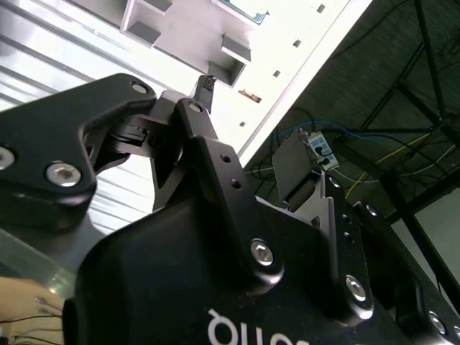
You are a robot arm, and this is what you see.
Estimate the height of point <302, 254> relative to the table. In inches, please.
11.1 in
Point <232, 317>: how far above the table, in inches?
12.1 in
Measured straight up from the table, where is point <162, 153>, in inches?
9.6 in
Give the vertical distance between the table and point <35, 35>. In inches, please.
0.0 in
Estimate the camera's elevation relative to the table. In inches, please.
13.2 in
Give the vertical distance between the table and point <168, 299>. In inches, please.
12.1 in
